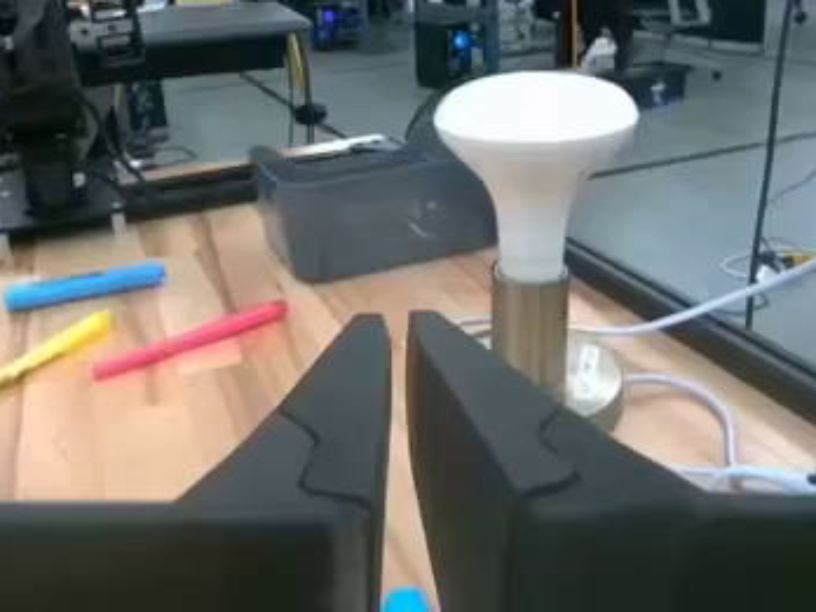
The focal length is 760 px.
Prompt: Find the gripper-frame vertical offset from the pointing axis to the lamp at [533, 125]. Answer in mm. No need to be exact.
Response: 26mm down

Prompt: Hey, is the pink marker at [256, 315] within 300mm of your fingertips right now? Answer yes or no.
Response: No

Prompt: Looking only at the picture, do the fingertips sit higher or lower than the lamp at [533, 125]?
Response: Lower

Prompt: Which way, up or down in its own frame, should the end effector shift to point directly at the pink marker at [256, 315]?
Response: Down

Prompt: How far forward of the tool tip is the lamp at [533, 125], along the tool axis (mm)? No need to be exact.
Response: 232mm

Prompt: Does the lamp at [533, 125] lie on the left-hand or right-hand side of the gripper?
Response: Right

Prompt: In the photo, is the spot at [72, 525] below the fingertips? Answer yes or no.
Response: Yes

